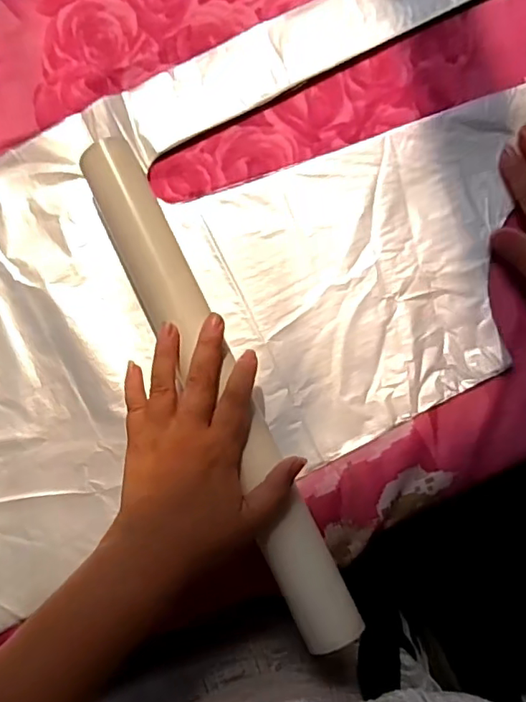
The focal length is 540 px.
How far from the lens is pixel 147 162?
41.3 centimetres

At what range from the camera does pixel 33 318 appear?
384 millimetres

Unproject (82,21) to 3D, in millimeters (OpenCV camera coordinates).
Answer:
(-137, -245, 434)

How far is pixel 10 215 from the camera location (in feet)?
1.32

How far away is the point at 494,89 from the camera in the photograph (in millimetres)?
425

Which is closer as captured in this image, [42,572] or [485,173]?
[42,572]

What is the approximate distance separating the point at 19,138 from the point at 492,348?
37.4 cm

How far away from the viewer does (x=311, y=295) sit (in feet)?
1.29

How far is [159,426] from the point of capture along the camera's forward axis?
1.048ft

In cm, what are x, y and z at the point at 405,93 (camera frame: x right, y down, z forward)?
(10.3, -18.4, 42.6)

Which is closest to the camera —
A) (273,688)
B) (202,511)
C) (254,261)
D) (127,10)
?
(202,511)

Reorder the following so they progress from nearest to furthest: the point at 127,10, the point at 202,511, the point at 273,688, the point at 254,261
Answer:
the point at 202,511
the point at 273,688
the point at 254,261
the point at 127,10

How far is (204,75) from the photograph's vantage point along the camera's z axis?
425mm

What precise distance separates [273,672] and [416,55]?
454 millimetres

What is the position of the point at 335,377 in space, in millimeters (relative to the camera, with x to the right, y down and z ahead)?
(49, 20, 379)

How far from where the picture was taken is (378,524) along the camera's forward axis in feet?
1.18

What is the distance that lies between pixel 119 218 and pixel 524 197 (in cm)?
27.7

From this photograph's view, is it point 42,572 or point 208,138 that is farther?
point 208,138

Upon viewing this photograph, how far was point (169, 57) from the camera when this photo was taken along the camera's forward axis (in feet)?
1.41

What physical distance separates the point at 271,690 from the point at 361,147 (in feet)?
1.24

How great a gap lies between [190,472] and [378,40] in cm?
34.1

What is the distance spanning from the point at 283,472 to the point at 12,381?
0.681ft

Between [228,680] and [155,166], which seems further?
[155,166]
